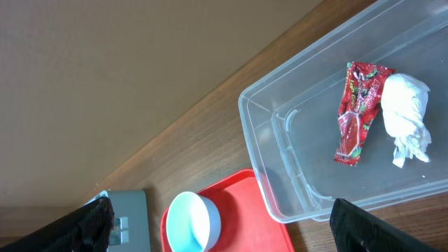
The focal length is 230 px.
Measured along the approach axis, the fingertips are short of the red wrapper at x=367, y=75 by 22.5 centimeters.
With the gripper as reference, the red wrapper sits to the right.
